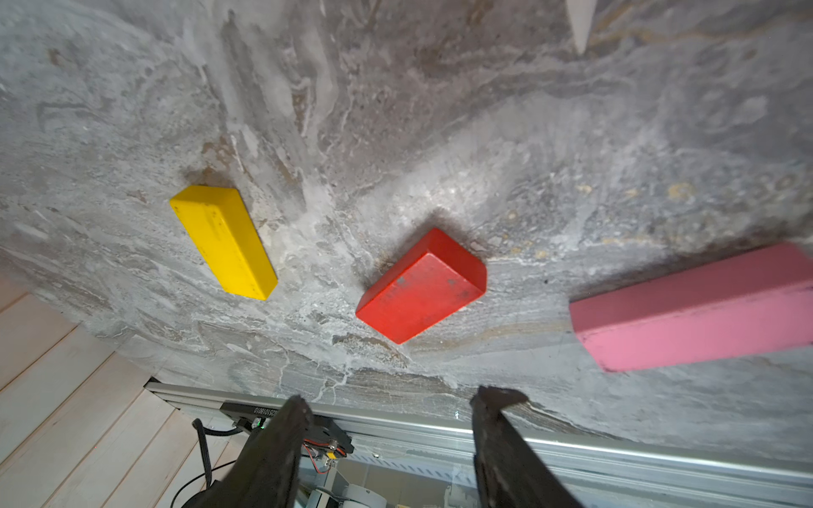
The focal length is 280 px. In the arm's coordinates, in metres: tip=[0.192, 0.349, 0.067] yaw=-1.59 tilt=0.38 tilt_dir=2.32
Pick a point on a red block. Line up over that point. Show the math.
Red block: pixel (421, 285)
Where the gripper would land: (419, 310)
Gap right in the picture ≈ 0.000 m
Gap up in the picture ≈ 0.015 m
Picture right, in the arm's axes = (cos(yaw), sin(yaw)) = (cos(-1.59), sin(-1.59)) = (-0.019, -1.000)
Picture up, in the arm's axes = (-sin(yaw), cos(yaw)) = (1.000, -0.019)
Move = gap right × picture right + gap up × picture up = 0.000 × (-0.019, -1.000) + 0.015 × (1.000, -0.019) = (0.015, 0.000) m
Goal = tip + move = (0.192, 0.349) + (0.015, 0.000) = (0.207, 0.349) m
Length of the move = √(0.015² + 0.000²) = 0.015 m
Lined up to begin with (within 0.02 m)? 0.015 < 0.02, so yes
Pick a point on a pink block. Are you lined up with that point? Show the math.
Pink block: pixel (694, 308)
Where the gripper would land: (419, 310)
Gap right in the picture ≈ 0.084 m
Gap up in the picture ≈ 0.031 m
Picture right, in the arm's axes = (cos(yaw), sin(yaw)) = (cos(-1.59), sin(-1.59)) = (-0.019, -1.000)
Picture up, in the arm's axes = (-sin(yaw), cos(yaw)) = (1.000, -0.019)
Move = gap right × picture right + gap up × picture up = 0.084 × (-0.019, -1.000) + 0.031 × (1.000, -0.019) = (0.029, -0.085) m
Goal = tip + move = (0.192, 0.349) + (0.029, -0.085) = (0.221, 0.264) m
Length of the move = √(0.029² + (-0.085)²) = 0.090 m
Lined up (within 0.02 m)? 0.090 ≥ 0.02, so no
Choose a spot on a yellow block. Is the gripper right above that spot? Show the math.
Yellow block: pixel (224, 242)
Where the gripper would land: (419, 310)
Gap right in the picture ≈ -0.093 m
Gap up in the picture ≈ 0.015 m
Picture right, in the arm's axes = (cos(yaw), sin(yaw)) = (cos(-1.59), sin(-1.59)) = (-0.019, -1.000)
Picture up, in the arm's axes = (-sin(yaw), cos(yaw)) = (1.000, -0.019)
Move = gap right × picture right + gap up × picture up = -0.093 × (-0.019, -1.000) + 0.015 × (1.000, -0.019) = (0.017, 0.093) m
Goal = tip + move = (0.192, 0.349) + (0.017, 0.093) = (0.209, 0.442) m
Length of the move = √(0.017² + 0.093²) = 0.095 m
Lined up (within 0.02 m)? 0.095 ≥ 0.02, so no
